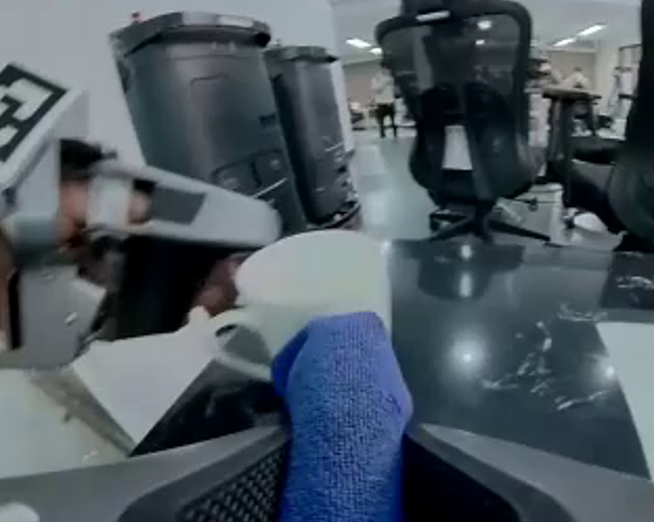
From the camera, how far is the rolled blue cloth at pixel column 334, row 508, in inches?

About 2.9 in.

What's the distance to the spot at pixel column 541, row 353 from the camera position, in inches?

About 7.1 in.

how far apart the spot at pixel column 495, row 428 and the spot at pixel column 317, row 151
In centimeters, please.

About 157.6 cm.

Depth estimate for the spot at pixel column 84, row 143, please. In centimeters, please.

About 12.7 cm.

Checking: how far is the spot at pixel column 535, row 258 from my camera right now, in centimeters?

About 27.4 cm.

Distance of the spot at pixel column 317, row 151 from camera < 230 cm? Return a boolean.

True

